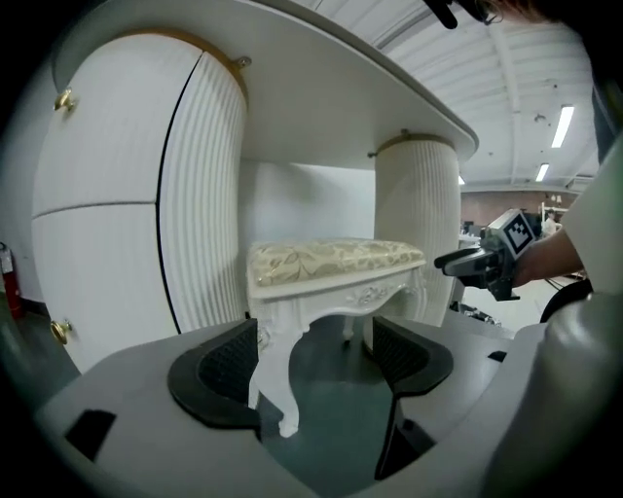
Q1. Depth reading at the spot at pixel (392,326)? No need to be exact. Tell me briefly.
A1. About 0.07 metres.

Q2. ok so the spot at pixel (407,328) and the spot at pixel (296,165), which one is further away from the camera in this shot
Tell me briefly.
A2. Probably the spot at pixel (296,165).

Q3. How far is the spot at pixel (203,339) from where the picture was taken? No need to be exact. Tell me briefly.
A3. 0.05 metres from the camera.

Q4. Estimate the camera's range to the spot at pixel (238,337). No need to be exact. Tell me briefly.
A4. I'd say 0.06 metres.

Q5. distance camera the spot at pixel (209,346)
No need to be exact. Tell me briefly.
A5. The depth is 0.05 metres.

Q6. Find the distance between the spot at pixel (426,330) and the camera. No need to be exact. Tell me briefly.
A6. The spot at pixel (426,330) sits about 0.06 metres away.

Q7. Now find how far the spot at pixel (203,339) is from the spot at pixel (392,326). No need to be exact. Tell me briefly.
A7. I get 0.09 metres.

